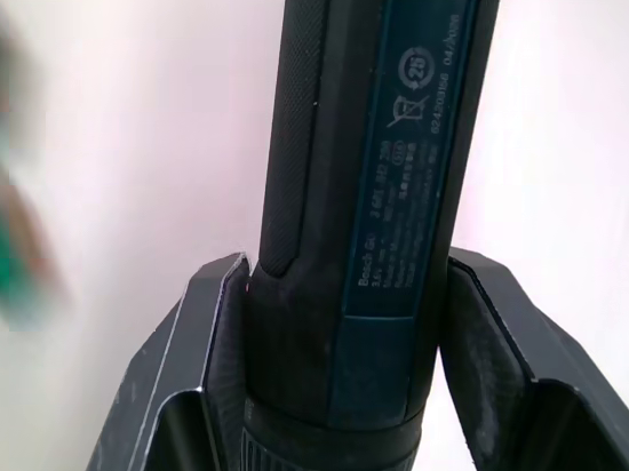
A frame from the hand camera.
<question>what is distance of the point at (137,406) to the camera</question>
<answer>approx. 5.7 cm</answer>
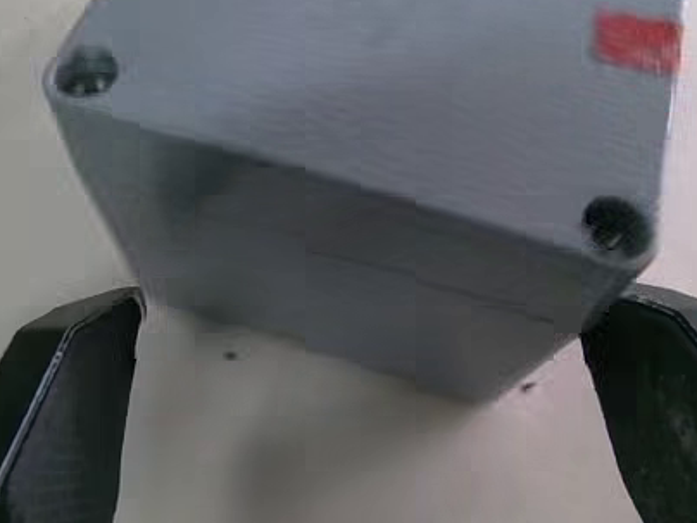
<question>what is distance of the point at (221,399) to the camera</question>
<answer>approx. 11.3 cm</answer>
